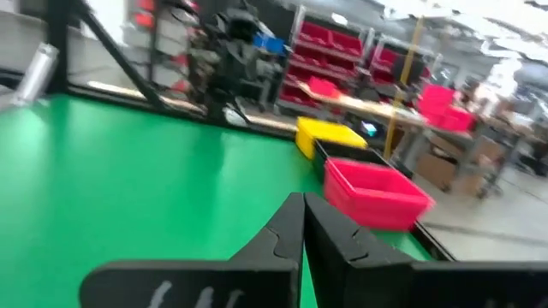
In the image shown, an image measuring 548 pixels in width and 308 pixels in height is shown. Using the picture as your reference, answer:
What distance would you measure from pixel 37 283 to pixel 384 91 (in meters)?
3.882

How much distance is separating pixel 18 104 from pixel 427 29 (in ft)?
15.610

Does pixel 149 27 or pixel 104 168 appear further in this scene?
pixel 149 27

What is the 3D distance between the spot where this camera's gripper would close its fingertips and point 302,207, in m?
0.021

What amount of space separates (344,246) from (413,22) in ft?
15.793

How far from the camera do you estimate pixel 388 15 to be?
3.972m

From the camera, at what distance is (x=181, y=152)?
1.671 feet

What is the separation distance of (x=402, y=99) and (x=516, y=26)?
208.7 cm

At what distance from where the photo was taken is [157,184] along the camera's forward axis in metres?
0.395

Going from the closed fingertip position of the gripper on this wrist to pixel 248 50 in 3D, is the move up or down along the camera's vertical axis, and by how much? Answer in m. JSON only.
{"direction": "up", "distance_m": 0.206}

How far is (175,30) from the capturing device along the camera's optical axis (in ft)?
7.614

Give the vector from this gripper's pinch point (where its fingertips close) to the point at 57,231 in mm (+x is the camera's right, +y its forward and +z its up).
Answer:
(-227, 163, -57)

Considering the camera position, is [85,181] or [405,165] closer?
[85,181]

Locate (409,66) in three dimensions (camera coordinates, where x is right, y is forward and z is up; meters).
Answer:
(1.830, 3.758, 1.218)

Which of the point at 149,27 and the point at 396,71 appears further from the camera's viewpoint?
the point at 396,71

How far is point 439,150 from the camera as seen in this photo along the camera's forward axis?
350.1cm

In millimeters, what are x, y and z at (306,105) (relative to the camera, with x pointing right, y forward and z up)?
(443, 4020, 722)

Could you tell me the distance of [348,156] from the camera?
62.8 cm

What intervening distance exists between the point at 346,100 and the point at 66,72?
2.210 m

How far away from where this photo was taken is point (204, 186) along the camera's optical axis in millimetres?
427

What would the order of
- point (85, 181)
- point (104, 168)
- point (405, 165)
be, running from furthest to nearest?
1. point (405, 165)
2. point (104, 168)
3. point (85, 181)

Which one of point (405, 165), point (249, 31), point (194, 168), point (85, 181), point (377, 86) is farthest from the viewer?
point (377, 86)

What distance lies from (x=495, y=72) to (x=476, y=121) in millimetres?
526

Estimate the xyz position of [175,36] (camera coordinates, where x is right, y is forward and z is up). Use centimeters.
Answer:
(-84.4, 233.9, 101.2)

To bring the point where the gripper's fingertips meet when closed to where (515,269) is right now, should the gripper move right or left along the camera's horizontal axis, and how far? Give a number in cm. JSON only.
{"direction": "right", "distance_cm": 1.9}

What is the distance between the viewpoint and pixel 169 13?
227.0 centimetres

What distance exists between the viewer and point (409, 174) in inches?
110.67
